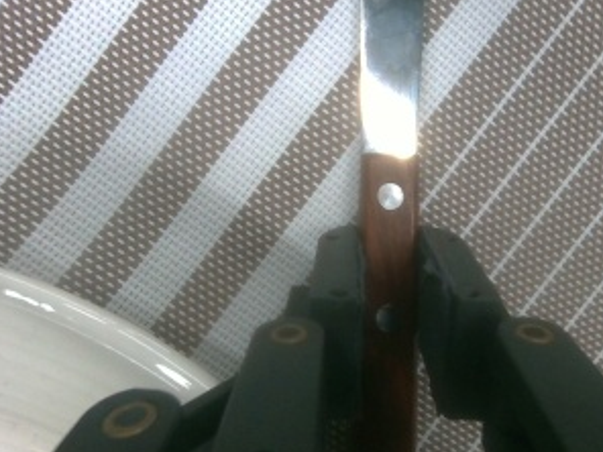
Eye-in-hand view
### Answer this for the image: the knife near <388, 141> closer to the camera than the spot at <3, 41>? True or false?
true

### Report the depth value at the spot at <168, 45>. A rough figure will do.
12cm

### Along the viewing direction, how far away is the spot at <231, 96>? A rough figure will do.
12cm

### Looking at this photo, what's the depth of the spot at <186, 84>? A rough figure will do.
12cm

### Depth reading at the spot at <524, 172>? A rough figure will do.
12cm

